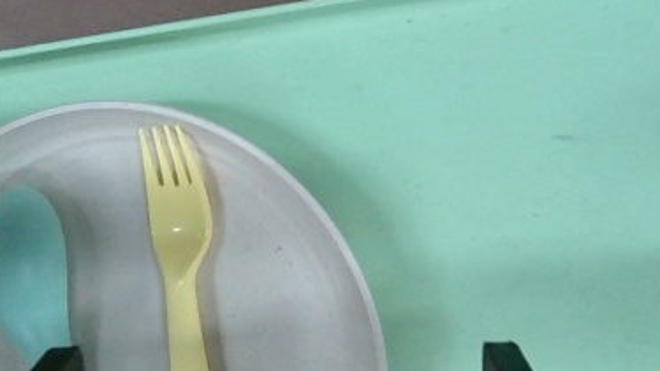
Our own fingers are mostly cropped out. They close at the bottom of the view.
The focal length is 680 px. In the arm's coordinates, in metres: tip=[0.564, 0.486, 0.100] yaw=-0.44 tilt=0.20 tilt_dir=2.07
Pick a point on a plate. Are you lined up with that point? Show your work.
Plate: pixel (293, 327)
Going straight down, the gripper lands at: (339, 266)
Offset right in the image ~ -0.018 m
Offset up in the image ~ -0.024 m
Image right, in the arm's axes = (cos(yaw), sin(yaw)) = (cos(-0.44), sin(-0.44)) = (0.905, -0.426)
Image up, in the arm's axes = (-sin(yaw), cos(yaw)) = (0.426, 0.905)
Move = offset right * image right + offset up * image up = -0.018 * (0.905, -0.426) + (-0.024) * (0.426, 0.905) = (-0.027, -0.014) m
New position = tip + move = (0.564, 0.486) + (-0.027, -0.014) = (0.537, 0.472) m
Distance to move = sqrt((-0.027)**2 + (-0.014)**2) = 0.030 m
Lined up (within 0.02 m)? 0.030 >= 0.02, so no
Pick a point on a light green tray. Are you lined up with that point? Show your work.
Light green tray: pixel (565, 159)
Going straight down, the gripper lands at: (339, 266)
Offset right in the image ~ 0.084 m
Offset up in the image ~ 0.041 m
Image right, in the arm's axes = (cos(yaw), sin(yaw)) = (cos(-0.44), sin(-0.44)) = (0.905, -0.426)
Image up, in the arm's axes = (-sin(yaw), cos(yaw)) = (0.426, 0.905)
Move = offset right * image right + offset up * image up = 0.084 * (0.905, -0.426) + 0.041 * (0.426, 0.905) = (0.093, 0.001) m
New position = tip + move = (0.564, 0.486) + (0.093, 0.001) = (0.657, 0.487) m
Distance to move = sqrt(0.093**2 + 0.001**2) = 0.093 m
Lined up (within 0.02 m)? 0.093 >= 0.02, so no
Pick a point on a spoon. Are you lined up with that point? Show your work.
Spoon: pixel (22, 252)
Going straight down, the gripper lands at: (339, 266)
Offset right in the image ~ -0.118 m
Offset up in the image ~ 0.007 m
Image right, in the arm's axes = (cos(yaw), sin(yaw)) = (cos(-0.44), sin(-0.44)) = (0.905, -0.426)
Image up, in the arm's axes = (-sin(yaw), cos(yaw)) = (0.426, 0.905)
Move = offset right * image right + offset up * image up = -0.118 * (0.905, -0.426) + 0.007 * (0.426, 0.905) = (-0.104, 0.057) m
New position = tip + move = (0.564, 0.486) + (-0.104, 0.057) = (0.460, 0.543) m
Distance to move = sqrt((-0.104)**2 + 0.057**2) = 0.119 m
Lined up (within 0.02 m)? 0.119 >= 0.02, so no
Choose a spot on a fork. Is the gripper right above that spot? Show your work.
Fork: pixel (175, 187)
Going straight down, the gripper lands at: (339, 266)
Offset right in the image ~ -0.061 m
Offset up in the image ~ 0.031 m
Image right, in the arm's axes = (cos(yaw), sin(yaw)) = (cos(-0.44), sin(-0.44)) = (0.905, -0.426)
Image up, in the arm's axes = (-sin(yaw), cos(yaw)) = (0.426, 0.905)
Move = offset right * image right + offset up * image up = -0.061 * (0.905, -0.426) + 0.031 * (0.426, 0.905) = (-0.042, 0.054) m
New position = tip + move = (0.564, 0.486) + (-0.042, 0.054) = (0.522, 0.540) m
Distance to move = sqrt((-0.042)**2 + 0.054**2) = 0.068 m
Lined up (within 0.02 m)? 0.068 >= 0.02, so no
